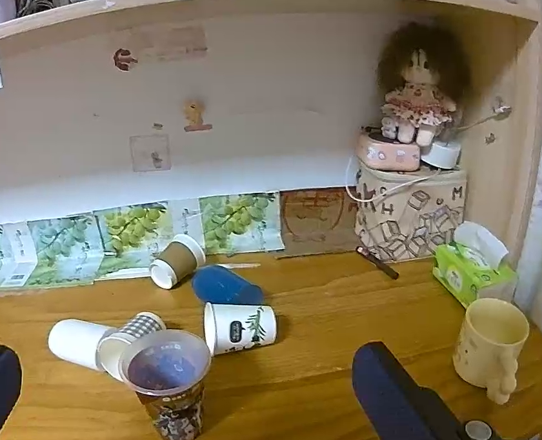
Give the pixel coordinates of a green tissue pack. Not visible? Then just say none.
(473, 271)
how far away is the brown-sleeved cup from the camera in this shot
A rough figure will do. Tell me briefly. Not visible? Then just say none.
64 cm or so.
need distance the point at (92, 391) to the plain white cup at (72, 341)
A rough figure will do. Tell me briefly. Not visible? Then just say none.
Looks like 7 cm.
